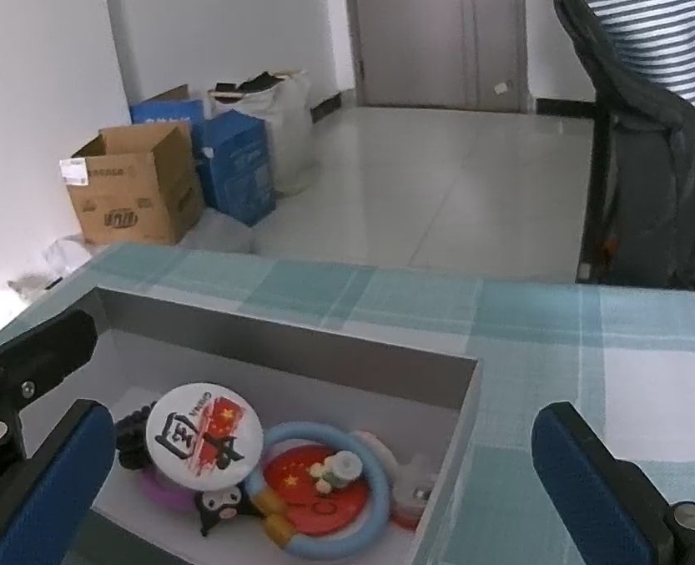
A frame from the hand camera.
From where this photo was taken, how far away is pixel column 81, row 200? That's 1.015 m.
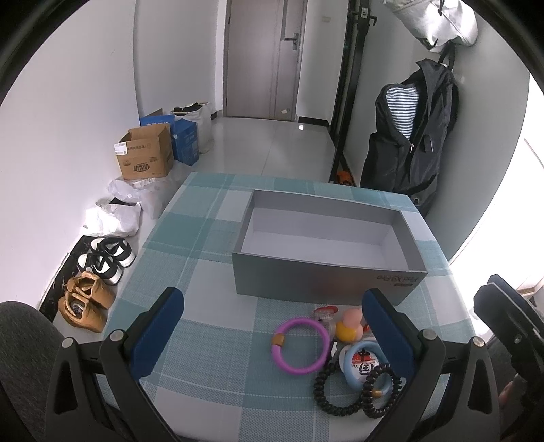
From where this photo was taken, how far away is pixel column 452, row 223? That's 0.341 m.
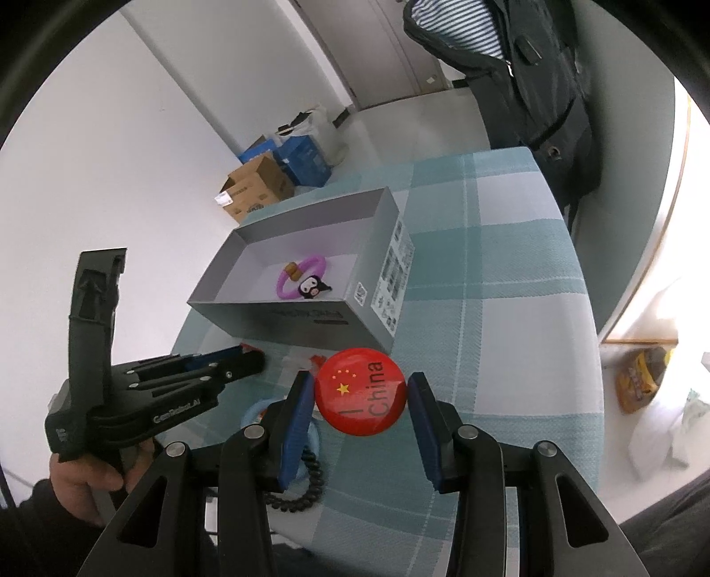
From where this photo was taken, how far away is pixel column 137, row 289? That's 0.763 m.
